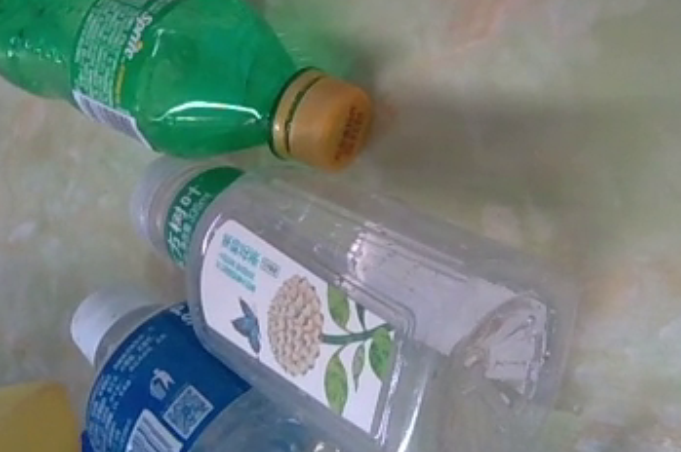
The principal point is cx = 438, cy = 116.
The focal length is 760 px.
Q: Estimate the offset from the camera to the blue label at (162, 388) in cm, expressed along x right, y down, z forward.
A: (-8.3, 8.2, 22.8)
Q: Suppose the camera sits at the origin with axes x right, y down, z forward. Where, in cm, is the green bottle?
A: (-8.9, -1.9, 24.4)
